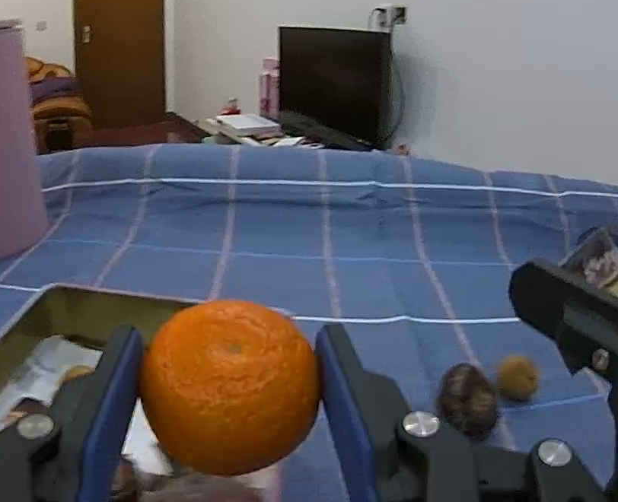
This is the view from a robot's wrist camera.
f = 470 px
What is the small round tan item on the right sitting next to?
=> A dark brown, wrinkled item
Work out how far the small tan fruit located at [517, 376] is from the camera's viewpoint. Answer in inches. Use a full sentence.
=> The small tan fruit located at [517, 376] is at a depth of 10.0 in.
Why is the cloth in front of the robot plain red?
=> The cloth isn't plain red; it is blue with a pattern of light and pinkish lines.
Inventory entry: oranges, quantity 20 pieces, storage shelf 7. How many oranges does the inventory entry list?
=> The entry lists 20 pieces.
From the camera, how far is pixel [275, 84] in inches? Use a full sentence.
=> The z-distance from the camera to pixel [275, 84] is 89.9 in.
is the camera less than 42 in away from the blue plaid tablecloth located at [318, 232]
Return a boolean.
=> True
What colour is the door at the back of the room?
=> The door is brown.
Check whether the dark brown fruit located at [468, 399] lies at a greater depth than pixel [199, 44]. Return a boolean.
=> False
